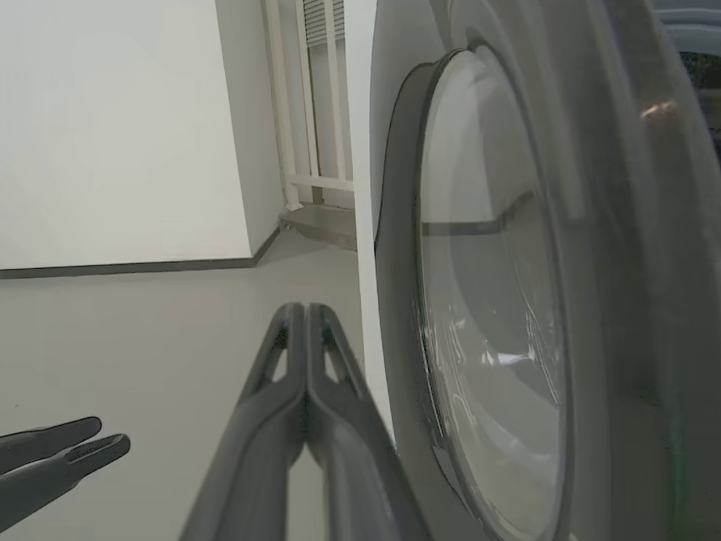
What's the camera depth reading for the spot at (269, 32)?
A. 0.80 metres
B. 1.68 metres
B.

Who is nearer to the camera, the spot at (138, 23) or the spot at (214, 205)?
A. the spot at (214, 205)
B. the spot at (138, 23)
B.

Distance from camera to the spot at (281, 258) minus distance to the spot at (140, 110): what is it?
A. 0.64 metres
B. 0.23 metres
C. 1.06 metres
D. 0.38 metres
B.

